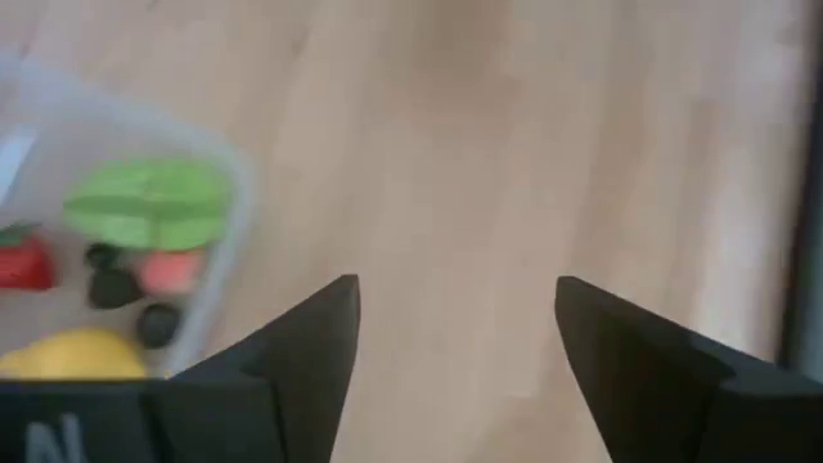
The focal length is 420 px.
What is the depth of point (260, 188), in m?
0.26
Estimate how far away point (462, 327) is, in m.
0.30
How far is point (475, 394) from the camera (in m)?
0.30
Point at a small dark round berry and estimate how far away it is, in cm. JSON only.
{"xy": [158, 322], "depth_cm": 22.1}
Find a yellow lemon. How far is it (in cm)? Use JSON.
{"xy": [86, 353], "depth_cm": 19.9}
